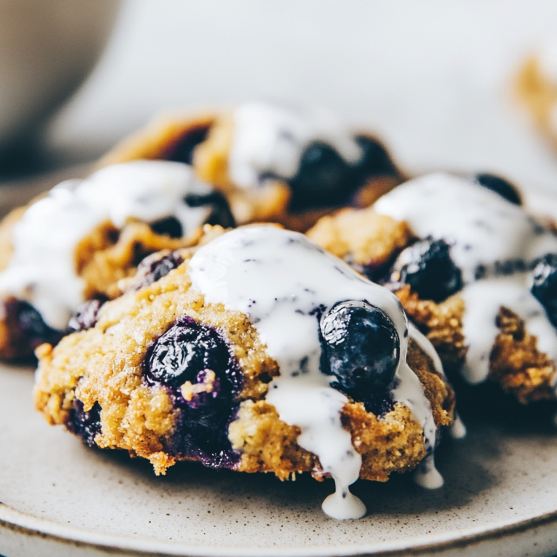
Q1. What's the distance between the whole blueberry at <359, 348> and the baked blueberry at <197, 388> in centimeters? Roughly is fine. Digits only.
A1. 3

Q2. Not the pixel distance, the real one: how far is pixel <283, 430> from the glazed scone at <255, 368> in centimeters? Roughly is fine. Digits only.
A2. 1

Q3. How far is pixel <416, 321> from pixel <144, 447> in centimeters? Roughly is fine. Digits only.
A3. 6

